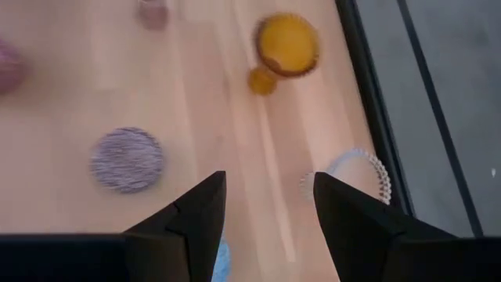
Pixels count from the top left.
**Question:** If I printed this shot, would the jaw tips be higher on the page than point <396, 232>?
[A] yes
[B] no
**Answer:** A

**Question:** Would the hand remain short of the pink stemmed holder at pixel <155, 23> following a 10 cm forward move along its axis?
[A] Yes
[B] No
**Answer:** A

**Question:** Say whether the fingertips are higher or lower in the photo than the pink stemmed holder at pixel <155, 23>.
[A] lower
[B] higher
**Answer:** A

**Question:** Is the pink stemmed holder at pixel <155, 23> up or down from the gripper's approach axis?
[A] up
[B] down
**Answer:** A

